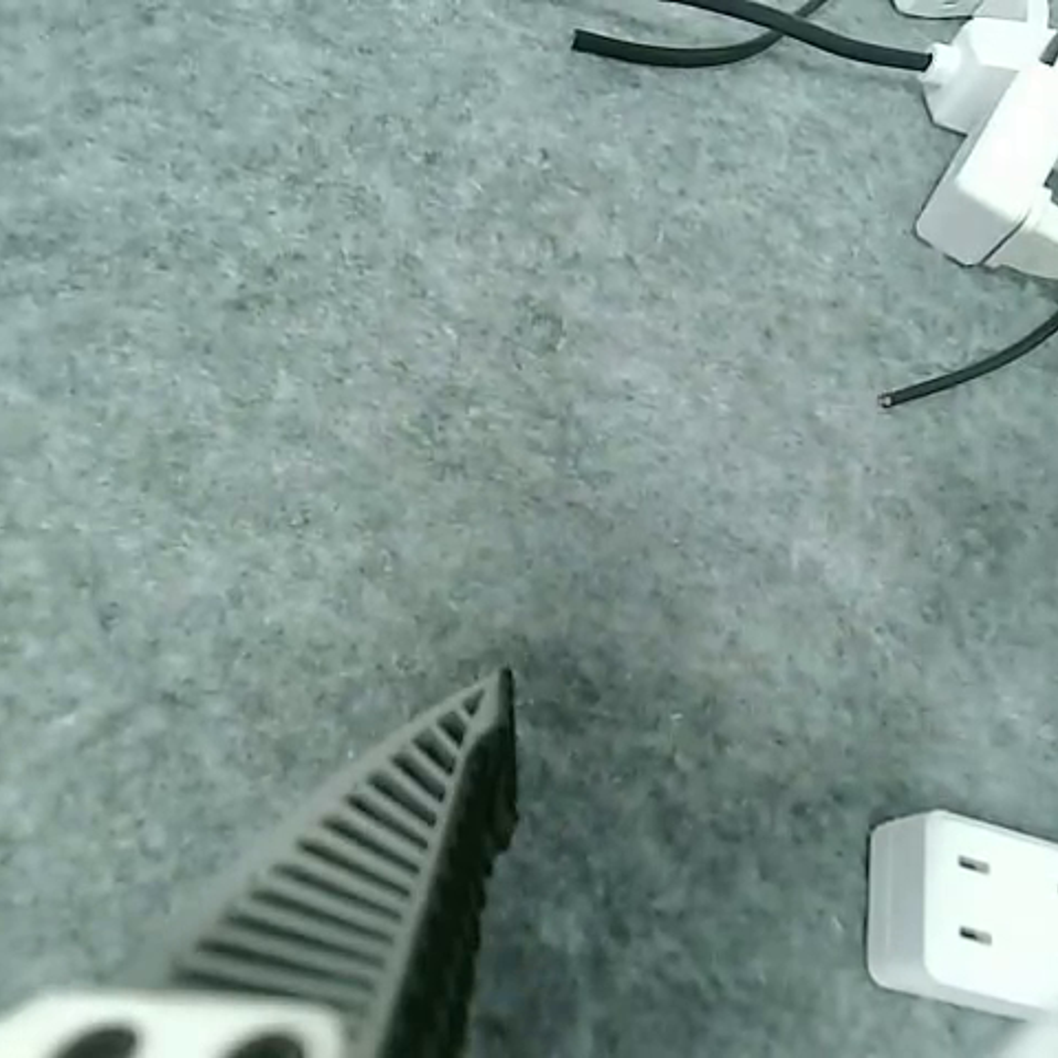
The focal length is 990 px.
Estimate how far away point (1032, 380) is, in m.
0.27
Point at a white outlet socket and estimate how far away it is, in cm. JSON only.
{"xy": [997, 909], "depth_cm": 17.4}
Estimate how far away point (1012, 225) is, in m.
0.26
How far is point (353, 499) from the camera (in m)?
0.18
